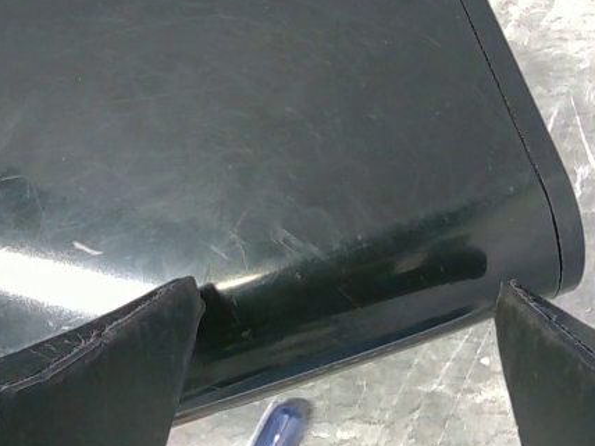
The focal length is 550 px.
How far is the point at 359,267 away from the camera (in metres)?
0.15

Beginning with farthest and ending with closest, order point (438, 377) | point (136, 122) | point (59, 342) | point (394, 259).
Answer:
point (438, 377) → point (136, 122) → point (394, 259) → point (59, 342)

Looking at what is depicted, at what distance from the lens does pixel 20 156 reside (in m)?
0.18

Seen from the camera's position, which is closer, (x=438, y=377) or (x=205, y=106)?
(x=205, y=106)

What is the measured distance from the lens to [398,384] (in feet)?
1.04

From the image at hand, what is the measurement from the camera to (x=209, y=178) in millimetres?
165

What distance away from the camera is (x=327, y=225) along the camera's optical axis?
156 millimetres

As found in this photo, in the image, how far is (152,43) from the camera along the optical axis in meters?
0.18

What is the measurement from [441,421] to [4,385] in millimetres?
274

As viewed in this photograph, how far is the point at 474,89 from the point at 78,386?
0.416 ft

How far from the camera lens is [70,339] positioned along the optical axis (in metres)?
0.11

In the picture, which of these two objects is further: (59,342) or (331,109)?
(331,109)

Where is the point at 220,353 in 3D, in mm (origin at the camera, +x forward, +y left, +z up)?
(159, 22, -37)

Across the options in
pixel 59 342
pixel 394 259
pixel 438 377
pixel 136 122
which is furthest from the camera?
pixel 438 377

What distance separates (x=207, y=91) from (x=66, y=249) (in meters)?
0.06

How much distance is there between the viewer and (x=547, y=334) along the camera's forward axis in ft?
0.33

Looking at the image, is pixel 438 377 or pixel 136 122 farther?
pixel 438 377

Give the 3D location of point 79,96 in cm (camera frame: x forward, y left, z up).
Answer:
(17.9, 6.7, 3.9)

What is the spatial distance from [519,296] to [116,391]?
8.9cm

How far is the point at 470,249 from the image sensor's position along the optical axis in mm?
150

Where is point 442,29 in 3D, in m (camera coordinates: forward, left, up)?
(0.162, -0.044, 0.059)

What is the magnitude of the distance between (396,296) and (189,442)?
22.6 centimetres

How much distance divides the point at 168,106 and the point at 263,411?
21.5 centimetres
